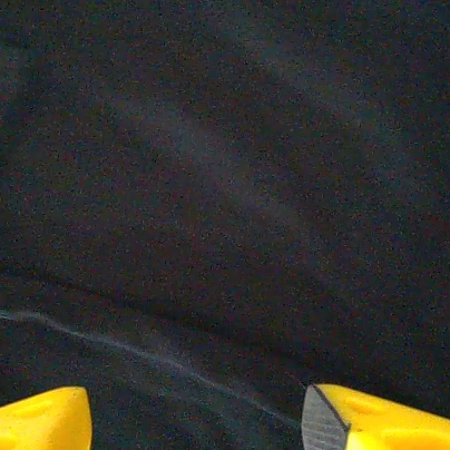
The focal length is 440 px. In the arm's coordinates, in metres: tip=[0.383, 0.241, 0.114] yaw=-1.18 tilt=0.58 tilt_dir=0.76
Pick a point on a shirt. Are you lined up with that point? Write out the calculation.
Shirt: pixel (175, 198)
Spot straight below the gripper: (247, 344)
Gap right in the image ~ -0.031 m
Gap up in the image ~ 0.064 m
Image right, in the arm's axes = (cos(yaw), sin(yaw)) = (cos(-1.18), sin(-1.18)) = (0.381, -0.925)
Image up, in the arm's axes = (-sin(yaw), cos(yaw)) = (0.925, 0.381)
Move = gap right * image right + gap up * image up = -0.031 * (0.381, -0.925) + 0.064 * (0.925, 0.381) = (0.047, 0.053) m
Target = tip + move = (0.383, 0.241) + (0.047, 0.053) = (0.430, 0.294) m
Length of the move = sqrt(0.047**2 + 0.053**2) = 0.071 m
Lined up (within 0.02 m)? 0.071 >= 0.02, so no
